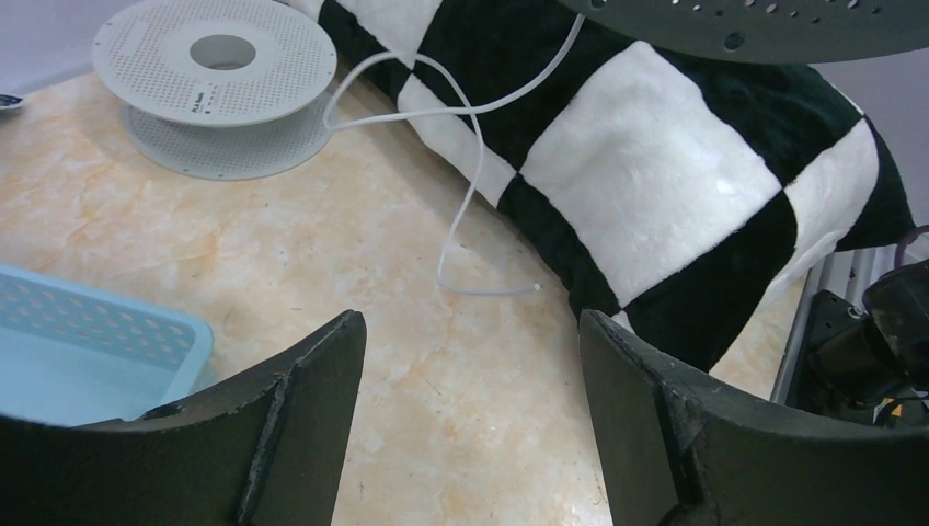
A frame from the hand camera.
Scanning the photo from the right edge inward, does the white spool at (x=217, y=66) show up earlier than the black perforated spool at (x=763, y=32)?
=> no
As the camera sees it, on which side, left or right, is the black perforated spool at (x=763, y=32) free to be touched without a sideways swipe also catching the white spool at (x=217, y=66)?
=> right
If a depth map placed the white spool at (x=217, y=66) at the distance where the black perforated spool at (x=763, y=32) really is, would the mapped distance for the white spool at (x=217, y=66) be too high or too low?
=> too low
